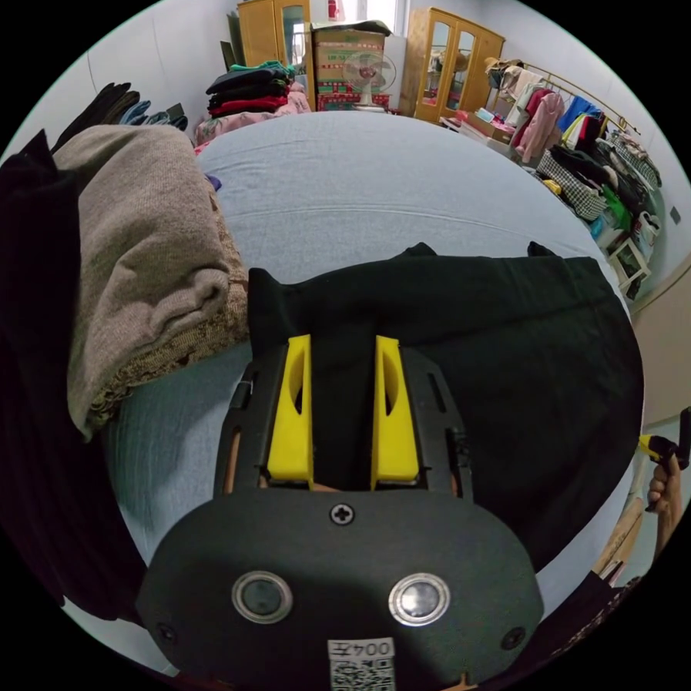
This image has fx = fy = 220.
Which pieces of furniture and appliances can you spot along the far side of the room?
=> Wooden cabinets, a fan and a clothes rack
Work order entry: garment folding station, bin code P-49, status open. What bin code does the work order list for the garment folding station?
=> P-49
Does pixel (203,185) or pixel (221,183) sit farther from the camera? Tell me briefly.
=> Pixel (221,183), by depth.
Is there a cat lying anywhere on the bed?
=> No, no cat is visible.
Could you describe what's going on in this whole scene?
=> A black gripper with yellow fingers is held over a dark garment spread on a bed with a light blue cover. Piles of folded clothes sit around the bed, and more clothing hangs on a rack at the back right. At the right edge, a person's hand is holding another device with a yellow part.
